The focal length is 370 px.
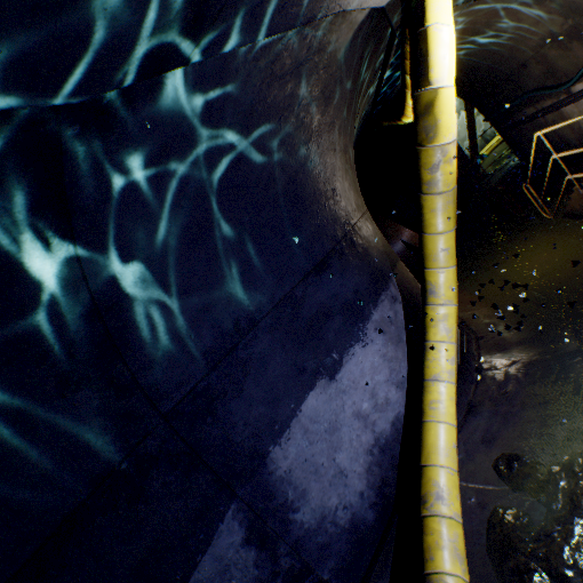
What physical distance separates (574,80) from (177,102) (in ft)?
24.5

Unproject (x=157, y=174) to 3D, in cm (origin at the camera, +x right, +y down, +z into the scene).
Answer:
(-95, -83, 271)

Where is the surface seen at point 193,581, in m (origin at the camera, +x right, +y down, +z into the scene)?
(-0.71, 2.13, 2.69)

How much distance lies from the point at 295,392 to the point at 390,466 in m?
1.46

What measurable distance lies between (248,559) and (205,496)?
64cm

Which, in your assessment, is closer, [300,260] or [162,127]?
[162,127]

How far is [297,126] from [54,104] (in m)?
2.44

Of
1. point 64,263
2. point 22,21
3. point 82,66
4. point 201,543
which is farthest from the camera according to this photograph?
point 201,543

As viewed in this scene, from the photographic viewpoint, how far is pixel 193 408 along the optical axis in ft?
10.5

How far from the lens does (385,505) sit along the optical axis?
385 cm

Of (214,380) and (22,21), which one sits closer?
(22,21)

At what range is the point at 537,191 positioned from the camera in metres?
9.46

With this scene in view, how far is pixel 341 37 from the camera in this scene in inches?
145

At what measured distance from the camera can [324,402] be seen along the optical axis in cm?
392

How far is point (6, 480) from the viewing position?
220 centimetres

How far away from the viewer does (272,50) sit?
297cm

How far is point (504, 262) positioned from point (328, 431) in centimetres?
687

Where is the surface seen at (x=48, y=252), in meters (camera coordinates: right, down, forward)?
(-1.43, -0.23, 2.29)

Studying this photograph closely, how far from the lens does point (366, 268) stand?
4.77 m

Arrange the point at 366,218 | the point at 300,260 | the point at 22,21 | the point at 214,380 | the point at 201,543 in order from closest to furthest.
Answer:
the point at 22,21
the point at 201,543
the point at 214,380
the point at 300,260
the point at 366,218

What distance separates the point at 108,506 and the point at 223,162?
274 cm

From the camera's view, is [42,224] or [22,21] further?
[42,224]

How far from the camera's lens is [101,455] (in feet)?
8.64
